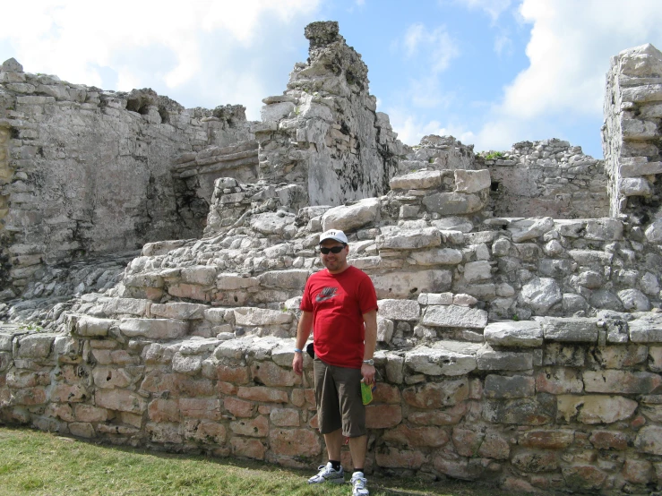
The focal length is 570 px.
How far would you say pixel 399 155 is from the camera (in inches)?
379

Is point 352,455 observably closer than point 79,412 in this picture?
Yes

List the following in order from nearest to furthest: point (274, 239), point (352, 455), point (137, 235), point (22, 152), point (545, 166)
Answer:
point (352, 455)
point (274, 239)
point (22, 152)
point (137, 235)
point (545, 166)

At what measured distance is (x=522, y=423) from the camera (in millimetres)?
3594

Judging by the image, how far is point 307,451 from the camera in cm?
393

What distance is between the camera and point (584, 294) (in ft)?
13.2

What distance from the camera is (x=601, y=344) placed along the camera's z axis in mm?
3553

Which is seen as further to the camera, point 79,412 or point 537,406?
point 79,412

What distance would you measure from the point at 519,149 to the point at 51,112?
9.99 meters

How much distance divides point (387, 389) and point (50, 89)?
6.20 meters

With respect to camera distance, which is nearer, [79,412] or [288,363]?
[288,363]

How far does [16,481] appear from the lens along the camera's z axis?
12.7 ft

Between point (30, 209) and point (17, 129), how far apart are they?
100 centimetres

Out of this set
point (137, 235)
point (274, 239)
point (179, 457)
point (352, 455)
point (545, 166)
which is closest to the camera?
point (352, 455)

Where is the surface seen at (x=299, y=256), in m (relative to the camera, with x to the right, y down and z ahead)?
(-0.27, 0.07, 4.85)

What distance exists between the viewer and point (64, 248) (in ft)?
24.6

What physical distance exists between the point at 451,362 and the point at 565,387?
72 centimetres

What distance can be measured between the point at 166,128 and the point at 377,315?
6.30 metres

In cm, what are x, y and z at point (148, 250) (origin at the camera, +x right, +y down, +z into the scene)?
(-180, 2, 564)

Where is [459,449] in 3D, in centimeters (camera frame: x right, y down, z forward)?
(82, 129, 366)

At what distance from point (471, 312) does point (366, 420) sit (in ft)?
3.35

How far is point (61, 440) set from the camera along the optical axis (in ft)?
15.3

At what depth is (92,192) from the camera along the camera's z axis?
7.89m
